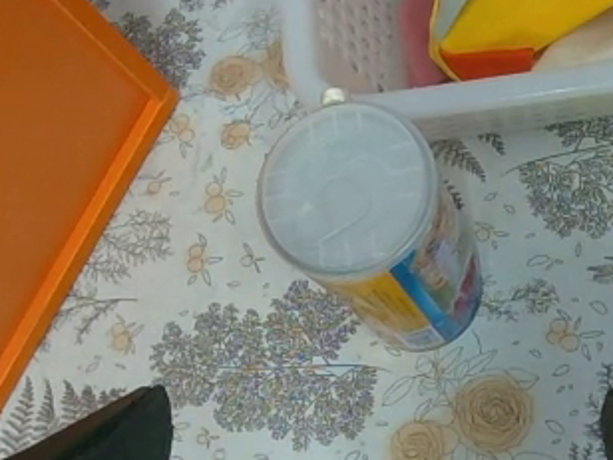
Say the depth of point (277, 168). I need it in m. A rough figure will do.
Around 0.29 meters.
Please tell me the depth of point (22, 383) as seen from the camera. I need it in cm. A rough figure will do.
The camera is 46 centimeters from point (22, 383).
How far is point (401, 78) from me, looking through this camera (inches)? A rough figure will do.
17 inches from the camera.
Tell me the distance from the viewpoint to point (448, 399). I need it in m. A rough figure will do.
Around 0.38 meters.
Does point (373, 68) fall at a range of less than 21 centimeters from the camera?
No.
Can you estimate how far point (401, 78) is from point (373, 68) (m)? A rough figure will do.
Around 0.03 meters.
